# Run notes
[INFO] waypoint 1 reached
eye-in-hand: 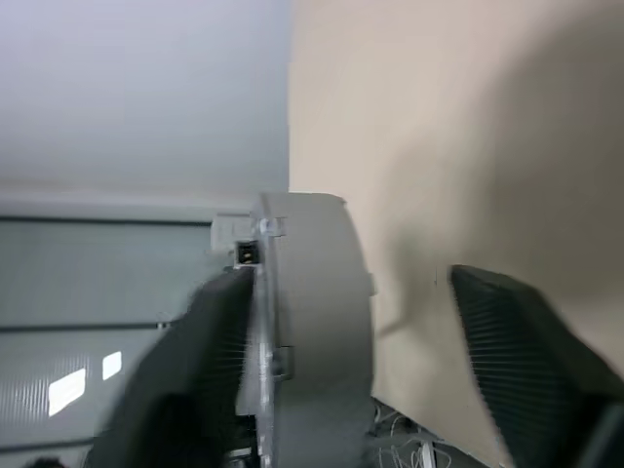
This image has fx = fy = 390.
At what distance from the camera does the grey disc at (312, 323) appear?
roughly 9.9 cm
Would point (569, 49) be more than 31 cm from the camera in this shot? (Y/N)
N
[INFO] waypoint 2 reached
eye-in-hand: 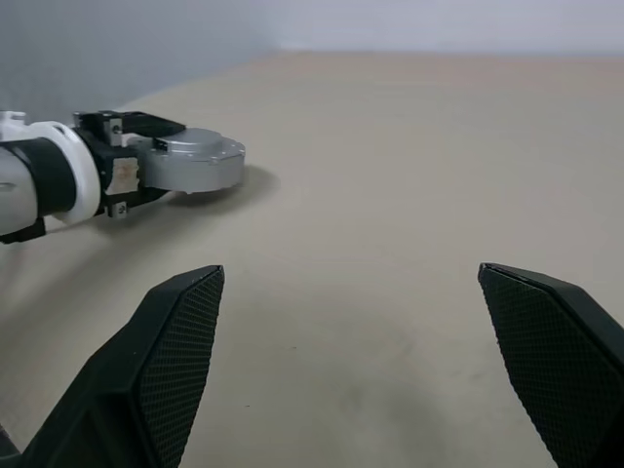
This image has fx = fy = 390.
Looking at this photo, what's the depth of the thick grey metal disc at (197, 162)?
roughly 27.5 cm
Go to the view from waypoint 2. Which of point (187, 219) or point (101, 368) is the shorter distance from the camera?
point (101, 368)
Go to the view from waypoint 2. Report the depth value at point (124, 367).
roughly 6.0 cm
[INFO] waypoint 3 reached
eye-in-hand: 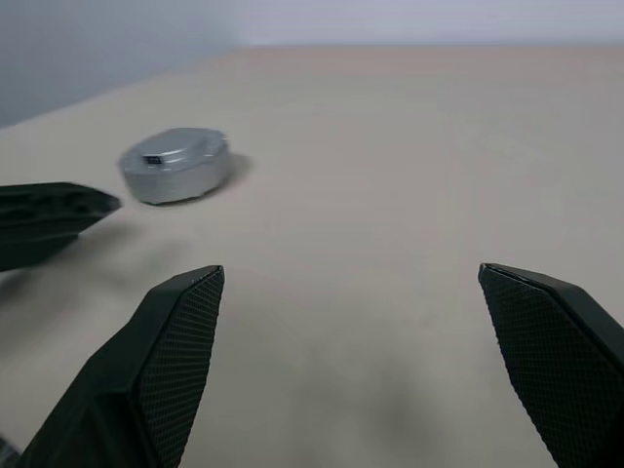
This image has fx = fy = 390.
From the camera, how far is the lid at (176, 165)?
roughly 30.1 cm
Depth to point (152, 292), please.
roughly 7.8 cm
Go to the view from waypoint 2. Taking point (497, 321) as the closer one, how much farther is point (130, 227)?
roughly 20.2 cm
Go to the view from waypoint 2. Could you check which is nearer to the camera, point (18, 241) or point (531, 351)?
point (531, 351)
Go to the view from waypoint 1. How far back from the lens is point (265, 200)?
roughly 11.2 cm
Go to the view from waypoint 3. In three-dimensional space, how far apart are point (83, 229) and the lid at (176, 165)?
roughly 8.6 cm
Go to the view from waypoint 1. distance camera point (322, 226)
roughly 10.8 cm
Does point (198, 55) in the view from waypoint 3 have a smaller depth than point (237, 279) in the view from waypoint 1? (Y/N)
N
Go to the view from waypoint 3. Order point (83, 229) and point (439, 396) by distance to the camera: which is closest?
point (439, 396)
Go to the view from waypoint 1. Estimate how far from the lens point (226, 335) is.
roughly 7.5 cm
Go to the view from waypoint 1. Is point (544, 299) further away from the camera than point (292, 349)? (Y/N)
N
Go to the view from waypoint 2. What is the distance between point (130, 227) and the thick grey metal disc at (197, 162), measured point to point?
roughly 7.8 cm
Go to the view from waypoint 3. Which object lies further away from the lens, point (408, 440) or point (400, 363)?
point (400, 363)
